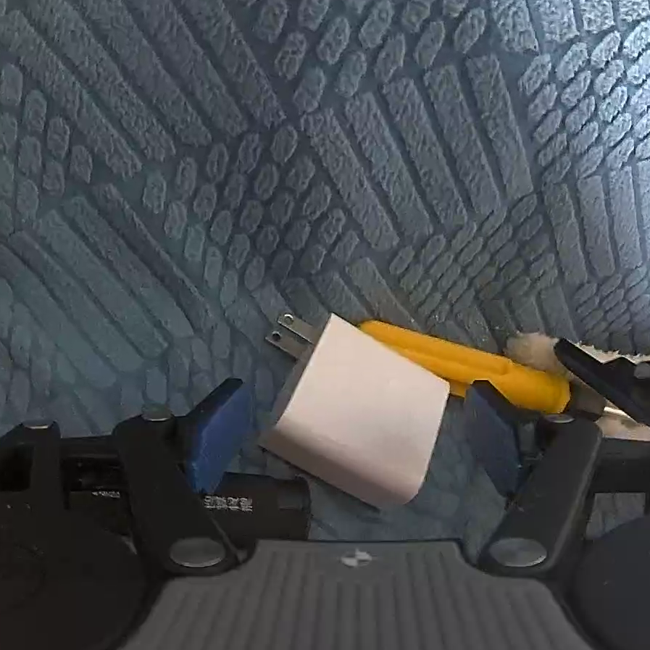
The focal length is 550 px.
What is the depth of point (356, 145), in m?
0.160
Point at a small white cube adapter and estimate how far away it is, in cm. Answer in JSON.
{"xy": [358, 412], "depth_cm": 17.5}
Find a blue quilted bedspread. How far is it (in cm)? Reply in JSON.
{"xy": [470, 75], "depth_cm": 14.7}
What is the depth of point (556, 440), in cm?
9.5
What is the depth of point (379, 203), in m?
0.178
